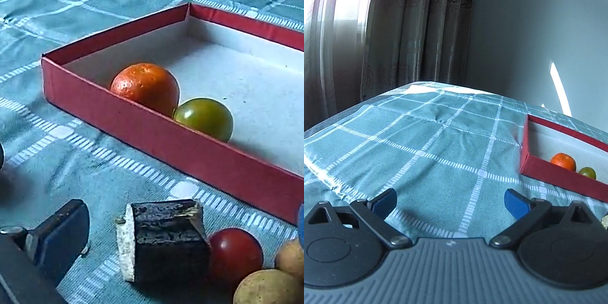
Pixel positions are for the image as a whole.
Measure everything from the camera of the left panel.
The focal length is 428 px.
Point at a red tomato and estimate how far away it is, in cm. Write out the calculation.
Location: (234, 251)
Opposite edges: (207, 275), (254, 236)
Size in the image = √((254 − 207)² + (275 − 236)²) = 61 px
Actual size ≈ 2.5 cm
Depth = focal length × actual size ÷ size in the image = 428 × 2.5 ÷ 61 = 17.5 cm
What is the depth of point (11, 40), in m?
0.38
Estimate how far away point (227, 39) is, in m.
0.40
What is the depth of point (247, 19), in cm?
38.8
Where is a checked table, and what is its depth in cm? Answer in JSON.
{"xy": [62, 136], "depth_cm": 25.9}
